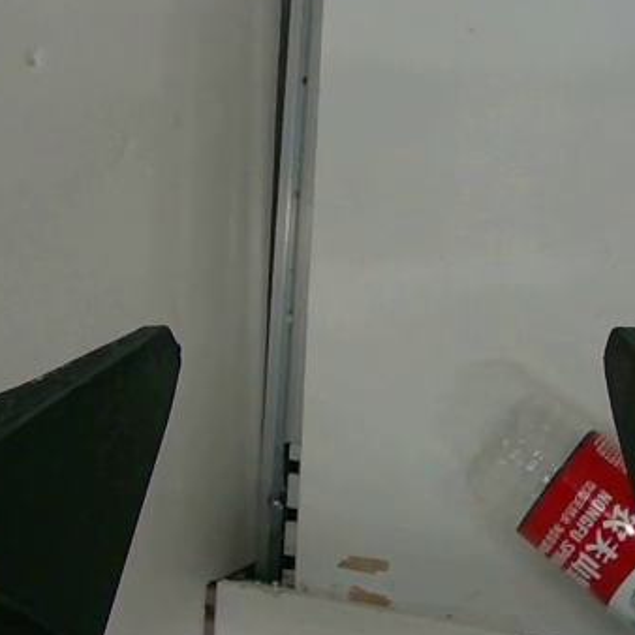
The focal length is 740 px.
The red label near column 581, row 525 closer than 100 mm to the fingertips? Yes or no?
No
